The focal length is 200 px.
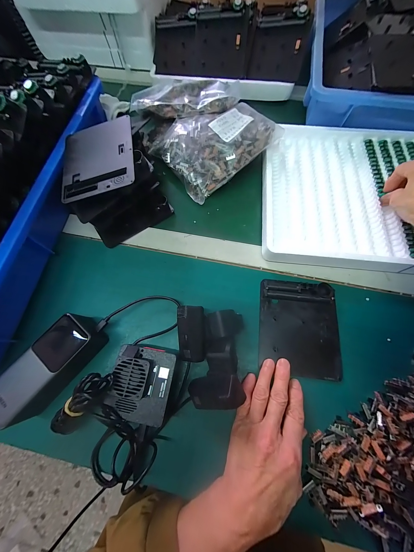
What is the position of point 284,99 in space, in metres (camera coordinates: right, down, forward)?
(0.176, -0.399, 0.443)

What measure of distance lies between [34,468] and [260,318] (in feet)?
4.202

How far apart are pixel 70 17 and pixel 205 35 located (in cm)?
31.7

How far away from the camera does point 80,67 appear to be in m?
0.364

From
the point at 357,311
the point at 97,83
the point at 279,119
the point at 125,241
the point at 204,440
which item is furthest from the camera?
the point at 279,119

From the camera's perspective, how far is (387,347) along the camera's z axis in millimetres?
273

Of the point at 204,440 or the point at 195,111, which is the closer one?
the point at 204,440

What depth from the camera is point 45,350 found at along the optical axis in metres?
0.234

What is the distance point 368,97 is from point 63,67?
536 mm

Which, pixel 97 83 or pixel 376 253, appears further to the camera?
pixel 97 83

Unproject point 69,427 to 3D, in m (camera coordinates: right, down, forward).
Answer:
(-0.169, 0.186, 0.239)

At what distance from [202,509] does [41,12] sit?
3.162 ft

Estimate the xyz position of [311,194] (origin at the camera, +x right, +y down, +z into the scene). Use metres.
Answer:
(0.181, -0.141, 0.340)

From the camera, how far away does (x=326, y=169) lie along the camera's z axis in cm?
36.7

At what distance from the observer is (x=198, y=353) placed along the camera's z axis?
0.810 ft

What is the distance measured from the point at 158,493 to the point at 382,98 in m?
0.707

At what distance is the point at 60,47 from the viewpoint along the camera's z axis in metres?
0.509

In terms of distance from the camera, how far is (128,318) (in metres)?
0.292

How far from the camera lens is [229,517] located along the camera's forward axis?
7.58 inches

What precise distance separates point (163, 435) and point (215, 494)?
82mm

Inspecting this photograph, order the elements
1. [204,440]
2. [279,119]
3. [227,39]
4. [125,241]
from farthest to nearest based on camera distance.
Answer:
[279,119], [227,39], [125,241], [204,440]

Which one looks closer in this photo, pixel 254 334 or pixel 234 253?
pixel 254 334

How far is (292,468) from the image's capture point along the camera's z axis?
0.191m
